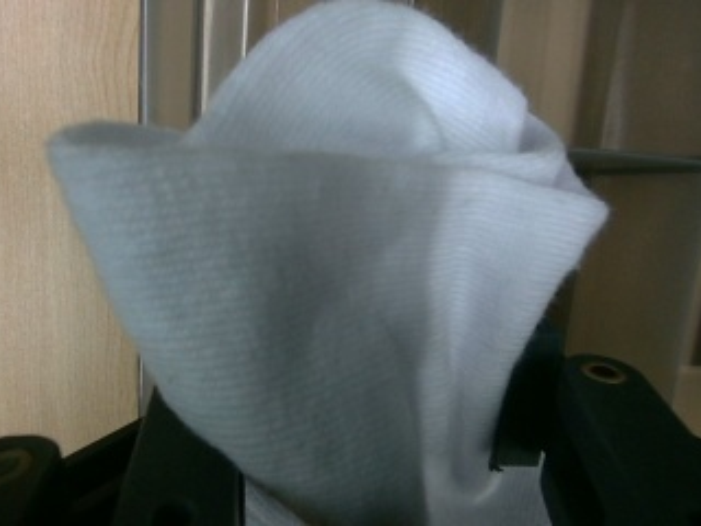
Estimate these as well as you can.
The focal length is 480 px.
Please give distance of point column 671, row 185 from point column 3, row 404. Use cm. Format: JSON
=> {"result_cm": 25.2}
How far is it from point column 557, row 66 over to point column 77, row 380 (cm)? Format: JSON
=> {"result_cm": 20.4}
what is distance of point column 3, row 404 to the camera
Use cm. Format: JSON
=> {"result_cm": 16.4}
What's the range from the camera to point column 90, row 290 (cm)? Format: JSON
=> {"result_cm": 16.3}
